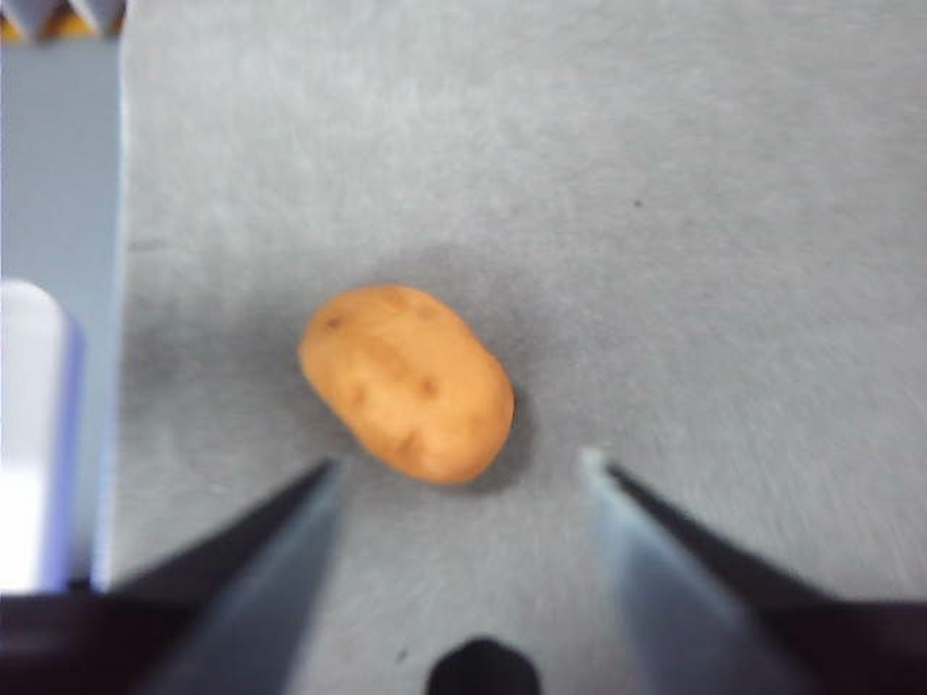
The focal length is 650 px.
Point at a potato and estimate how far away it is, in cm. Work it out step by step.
Position in the image: (409, 382)
Edges: (337, 295), (487, 468)
Size in pixels = sqrt((487 - 337)**2 + (468 - 295)**2) = 229 px
Physical size ~ 8.7 cm
Depth = focal length * physical size / size in pixels = 650 * 8.7 / 229 = 24.7 cm
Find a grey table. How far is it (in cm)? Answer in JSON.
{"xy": [695, 217], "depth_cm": 31.9}
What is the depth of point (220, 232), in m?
0.304
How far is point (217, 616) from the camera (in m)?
0.075
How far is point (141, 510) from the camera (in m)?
0.257
